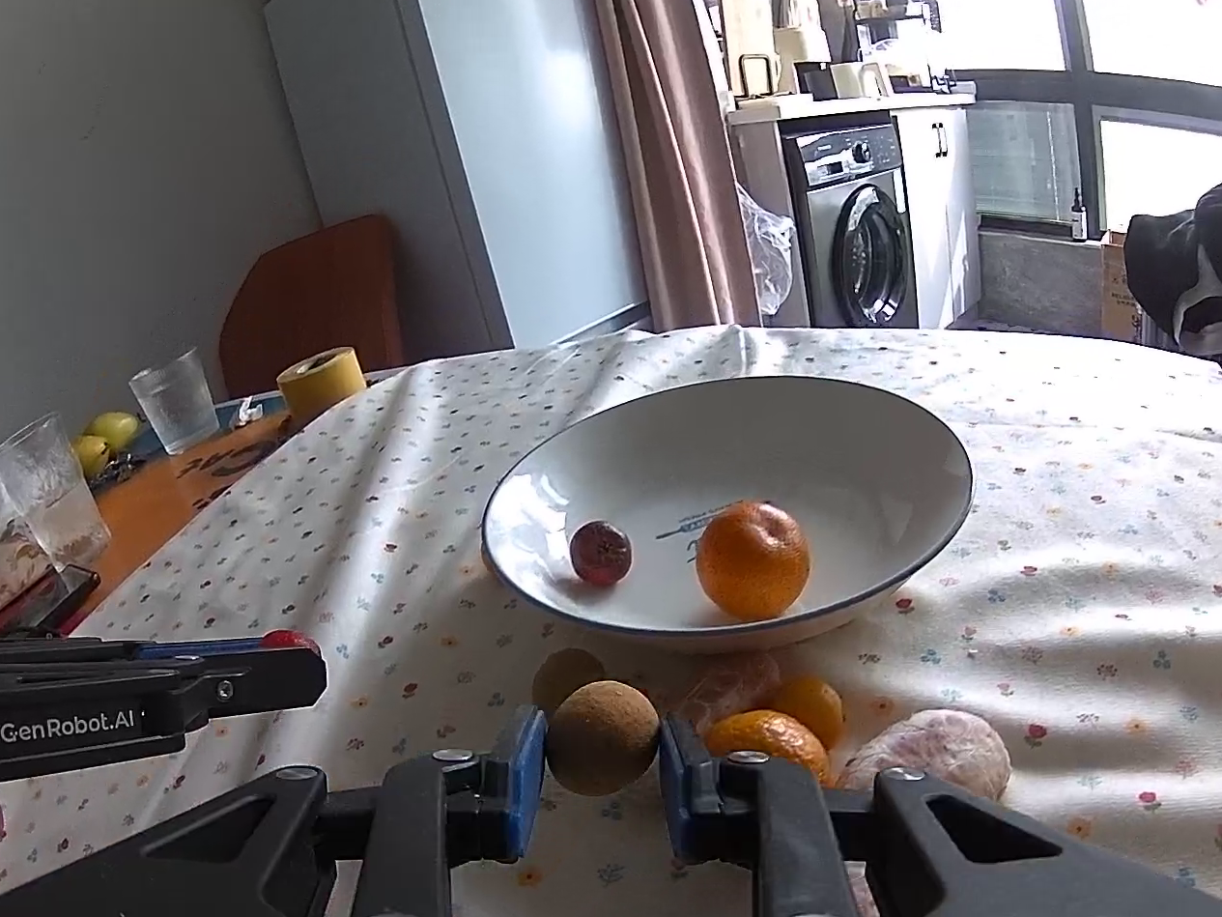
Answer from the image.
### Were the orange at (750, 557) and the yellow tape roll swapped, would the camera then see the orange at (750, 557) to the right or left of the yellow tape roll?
left

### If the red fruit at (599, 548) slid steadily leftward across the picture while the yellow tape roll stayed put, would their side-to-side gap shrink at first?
yes

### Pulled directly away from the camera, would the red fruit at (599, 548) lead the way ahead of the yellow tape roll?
no

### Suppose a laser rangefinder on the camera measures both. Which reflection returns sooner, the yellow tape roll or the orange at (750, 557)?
the orange

